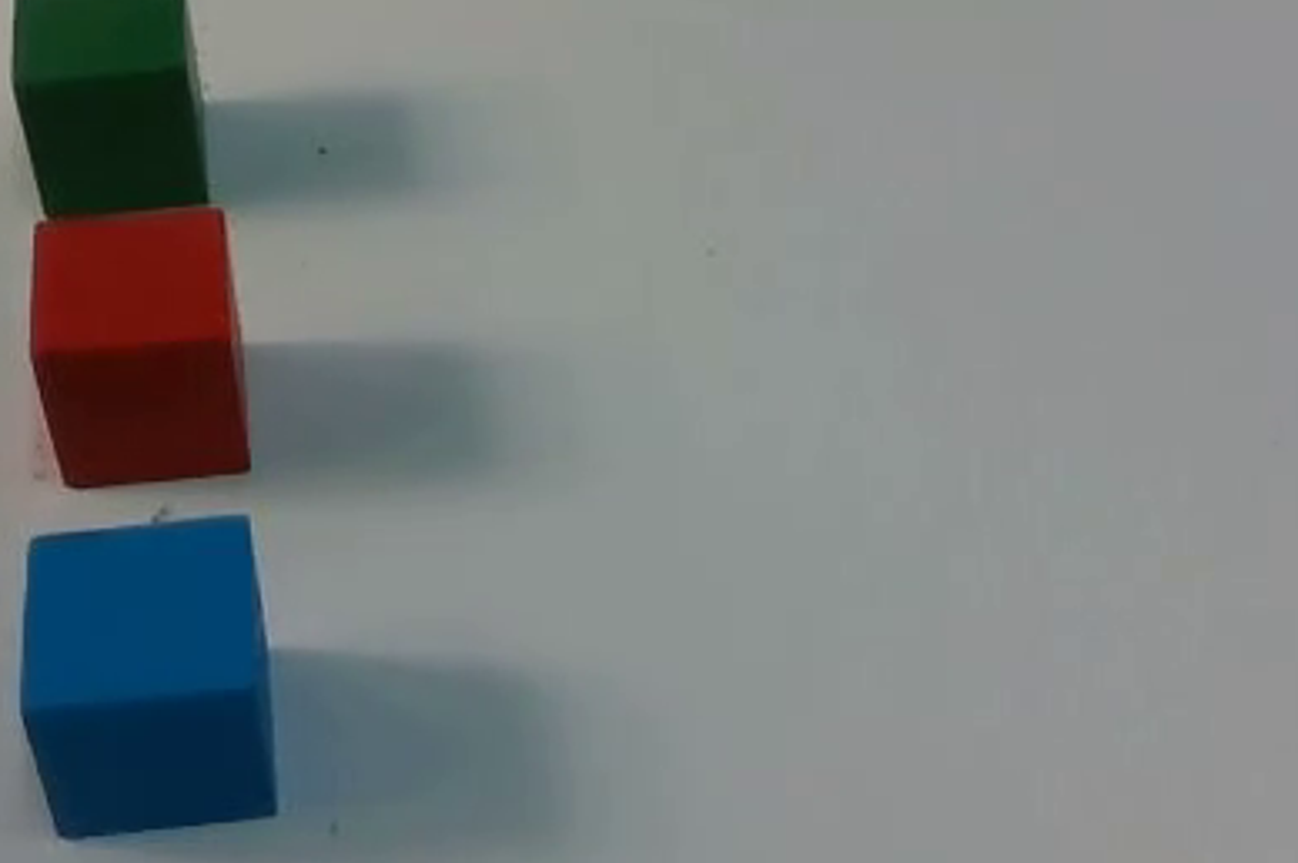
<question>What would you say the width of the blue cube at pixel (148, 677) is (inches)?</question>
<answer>2.0 in</answer>
